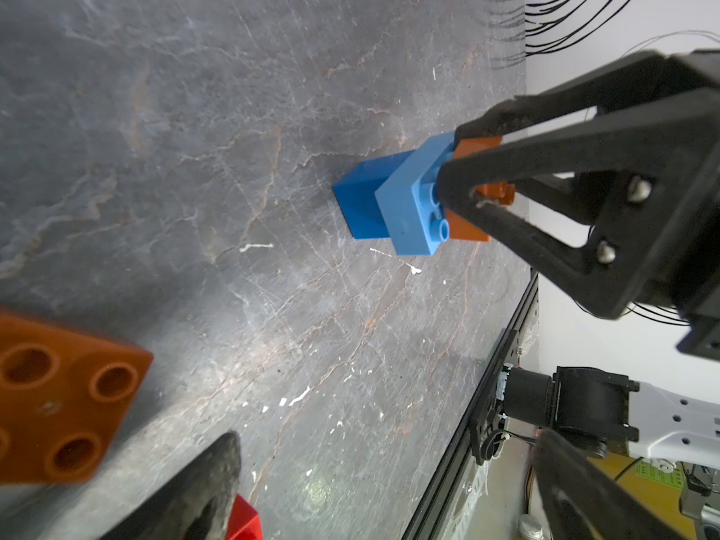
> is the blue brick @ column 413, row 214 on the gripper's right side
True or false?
True
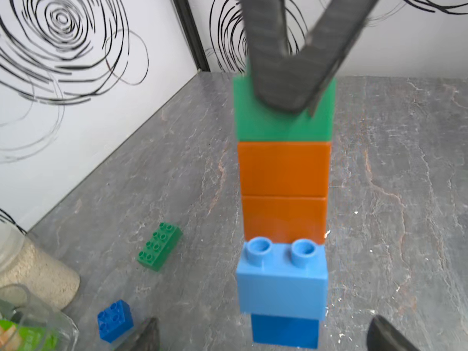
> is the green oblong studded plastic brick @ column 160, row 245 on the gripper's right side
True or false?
False
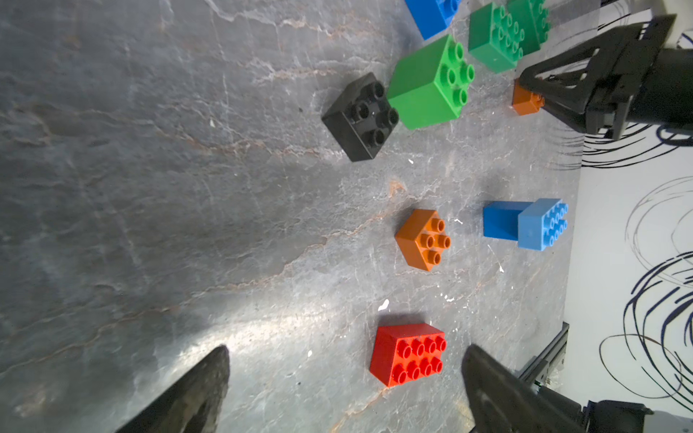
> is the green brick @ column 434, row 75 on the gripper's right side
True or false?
True
